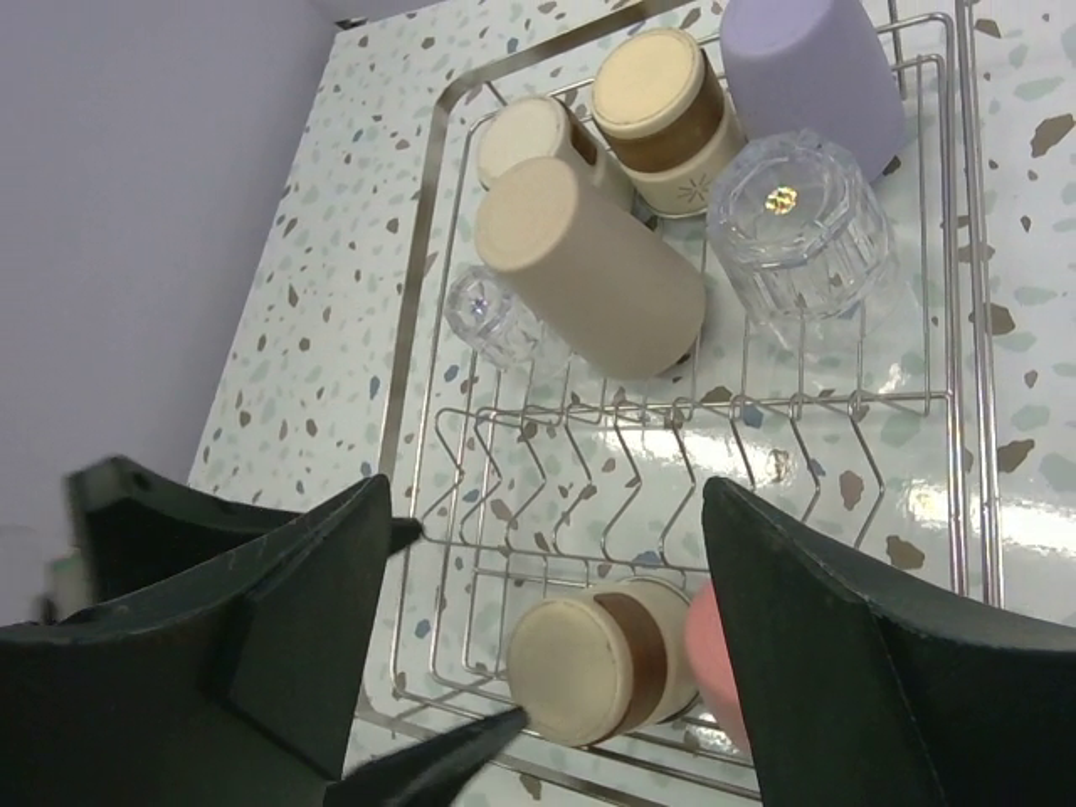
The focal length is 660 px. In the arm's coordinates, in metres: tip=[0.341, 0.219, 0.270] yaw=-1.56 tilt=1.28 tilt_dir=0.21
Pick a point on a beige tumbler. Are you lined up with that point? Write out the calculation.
Beige tumbler: at (607, 284)
Spot straight below the gripper: (813, 583)
Gap right in the image ≈ -0.052 m
Gap up in the image ≈ 0.136 m
Image right, in the arm's axes = (cos(yaw), sin(yaw)) = (cos(-1.56), sin(-1.56)) = (0.011, -1.000)
Image up, in the arm's axes = (-sin(yaw), cos(yaw)) = (1.000, 0.011)
Move = gap right × image right + gap up × image up = -0.052 × (0.011, -1.000) + 0.136 × (1.000, 0.011) = (0.135, 0.053) m
Goal = tip + move = (0.341, 0.219) + (0.135, 0.053) = (0.476, 0.272) m
Distance to move = √(0.135² + 0.053²) = 0.145 m
Lined up (within 0.02 m)? 0.145 ≥ 0.02, so no
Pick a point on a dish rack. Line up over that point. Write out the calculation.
Dish rack: at (555, 483)
Spot straight below the gripper: (813, 583)
Gap right in the image ≈ -0.159 m
Gap up in the image ≈ 0.075 m
Image right, in the arm's axes = (cos(yaw), sin(yaw)) = (cos(-1.56), sin(-1.56)) = (0.011, -1.000)
Image up, in the arm's axes = (-sin(yaw), cos(yaw)) = (1.000, 0.011)
Move = gap right × image right + gap up × image up = -0.159 × (0.011, -1.000) + 0.075 × (1.000, 0.011) = (0.073, 0.160) m
Goal = tip + move = (0.341, 0.219) + (0.073, 0.160) = (0.414, 0.379) m
Distance to move = √(0.073² + 0.160²) = 0.176 m
Lined up already (within 0.02 m)? 0.176 ≥ 0.02, so no
